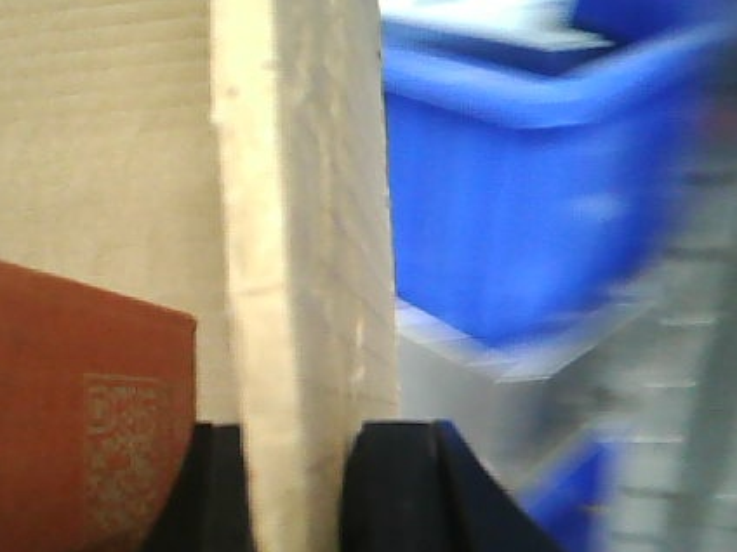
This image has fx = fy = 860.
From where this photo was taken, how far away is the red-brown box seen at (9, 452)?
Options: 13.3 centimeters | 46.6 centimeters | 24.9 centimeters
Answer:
13.3 centimeters
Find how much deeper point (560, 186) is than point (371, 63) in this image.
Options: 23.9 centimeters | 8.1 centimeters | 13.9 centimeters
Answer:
23.9 centimeters
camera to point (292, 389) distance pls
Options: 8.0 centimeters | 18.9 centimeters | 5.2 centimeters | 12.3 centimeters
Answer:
8.0 centimeters
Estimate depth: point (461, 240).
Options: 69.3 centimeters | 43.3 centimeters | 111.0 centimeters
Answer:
43.3 centimeters
